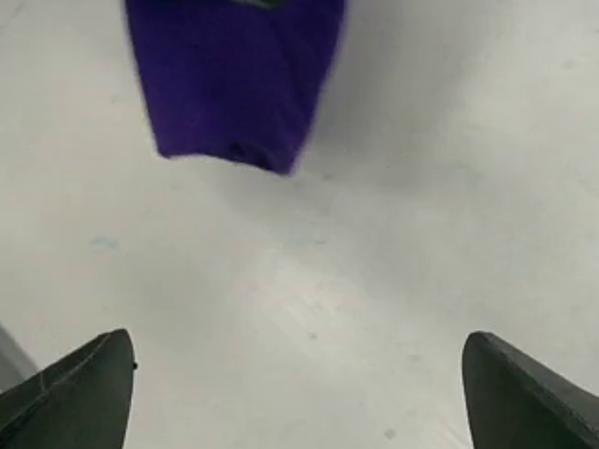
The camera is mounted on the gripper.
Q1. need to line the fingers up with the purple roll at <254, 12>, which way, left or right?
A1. To bring the tool in line with the purple roll at <254, 12>, nudge it left.

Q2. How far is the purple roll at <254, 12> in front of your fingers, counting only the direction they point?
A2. The purple roll at <254, 12> lies ahead of the gripper tips, along the gripper axis, by 5.3 inches.

